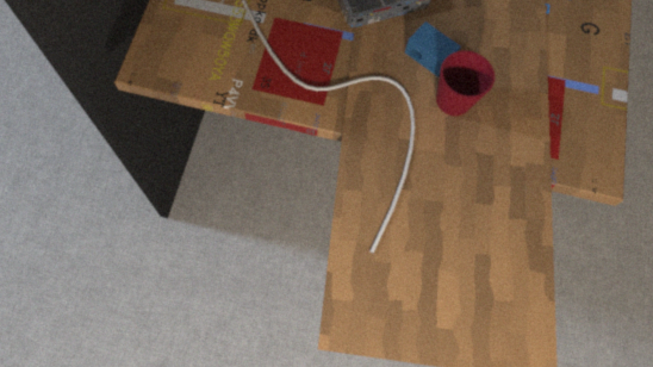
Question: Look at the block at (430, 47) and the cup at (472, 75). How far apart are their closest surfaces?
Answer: 1.1 cm

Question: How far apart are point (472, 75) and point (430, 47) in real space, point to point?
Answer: 7.2 cm

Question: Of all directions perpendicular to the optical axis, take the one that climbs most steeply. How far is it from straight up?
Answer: 71 deg

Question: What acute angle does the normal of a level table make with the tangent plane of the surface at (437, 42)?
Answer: 90 deg

